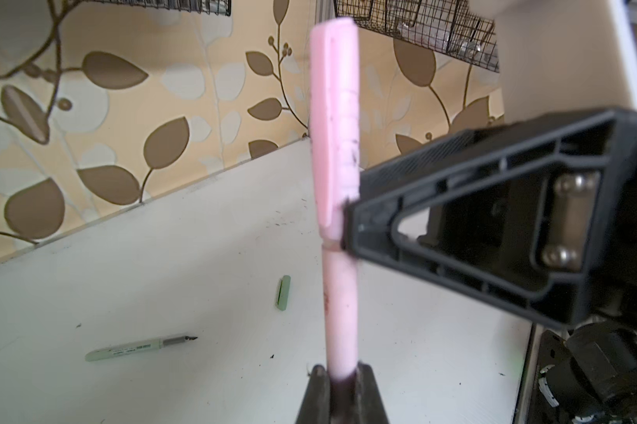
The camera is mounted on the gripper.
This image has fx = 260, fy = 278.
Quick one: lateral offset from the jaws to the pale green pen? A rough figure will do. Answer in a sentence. The side offset from the fingertips to the pale green pen works out to 11 inches to the left.
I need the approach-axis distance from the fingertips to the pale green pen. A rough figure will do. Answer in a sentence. The forward distance from the fingertips along the gripper's axis to the pale green pen is 7 inches.
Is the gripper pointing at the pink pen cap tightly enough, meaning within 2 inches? no
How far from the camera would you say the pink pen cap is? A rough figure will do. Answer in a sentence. The distance from the camera to the pink pen cap is 3 inches.
